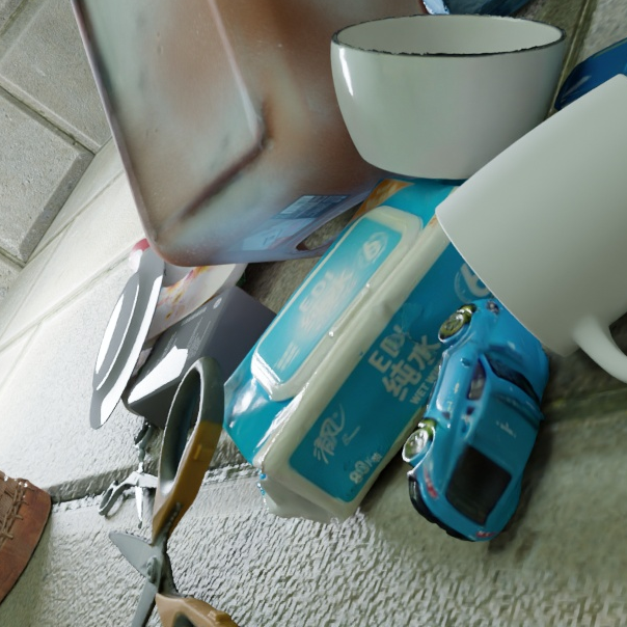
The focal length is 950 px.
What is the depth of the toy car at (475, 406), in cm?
38.6
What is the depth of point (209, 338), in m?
0.742
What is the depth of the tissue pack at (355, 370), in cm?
50.6
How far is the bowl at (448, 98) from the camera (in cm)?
49.2
